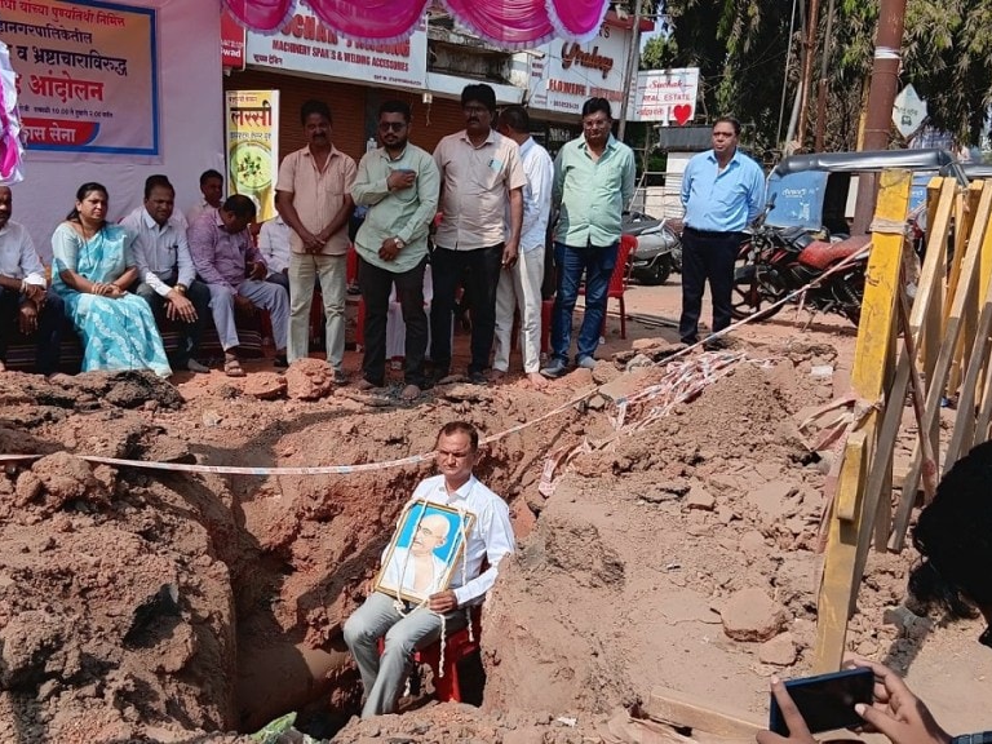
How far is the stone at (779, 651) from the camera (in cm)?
317.8
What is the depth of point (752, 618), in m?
3.318
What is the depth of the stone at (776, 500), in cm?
420.1
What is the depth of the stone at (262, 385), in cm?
582.4
